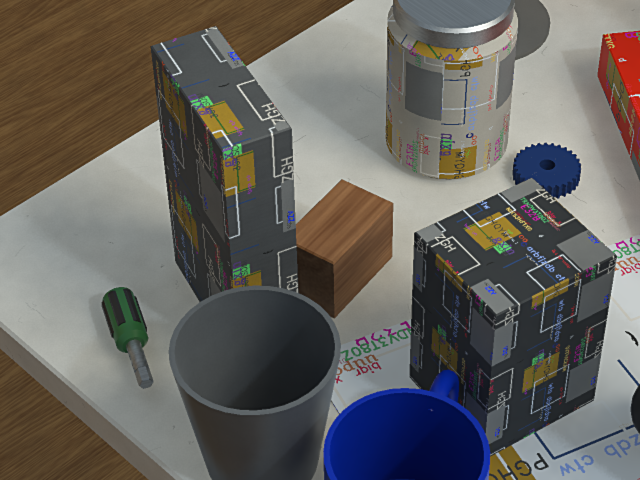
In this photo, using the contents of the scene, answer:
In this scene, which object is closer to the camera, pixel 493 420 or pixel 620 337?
pixel 493 420

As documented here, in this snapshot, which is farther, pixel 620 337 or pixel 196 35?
pixel 620 337

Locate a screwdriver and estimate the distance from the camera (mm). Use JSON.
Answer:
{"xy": [128, 330], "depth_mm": 918}

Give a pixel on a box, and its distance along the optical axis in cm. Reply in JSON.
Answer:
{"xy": [511, 310], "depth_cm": 79.3}

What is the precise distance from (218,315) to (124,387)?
0.332 ft

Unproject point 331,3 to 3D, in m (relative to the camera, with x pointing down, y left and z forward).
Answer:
(-0.395, -0.019, 2.674)

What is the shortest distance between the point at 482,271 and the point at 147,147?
32.8 centimetres

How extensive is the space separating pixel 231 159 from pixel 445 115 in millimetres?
219

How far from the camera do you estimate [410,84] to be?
98.3 cm

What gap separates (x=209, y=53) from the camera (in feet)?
2.82

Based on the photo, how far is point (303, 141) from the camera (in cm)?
106.2

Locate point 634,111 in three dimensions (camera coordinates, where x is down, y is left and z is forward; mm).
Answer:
(-82, -201, 1022)

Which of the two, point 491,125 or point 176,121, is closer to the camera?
point 176,121

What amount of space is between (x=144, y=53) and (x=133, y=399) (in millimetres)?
1734

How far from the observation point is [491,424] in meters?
0.85

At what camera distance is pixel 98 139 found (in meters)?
2.44

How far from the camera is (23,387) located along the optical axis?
2.09m

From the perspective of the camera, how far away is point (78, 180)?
103.9 centimetres

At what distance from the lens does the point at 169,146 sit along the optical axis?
901 millimetres
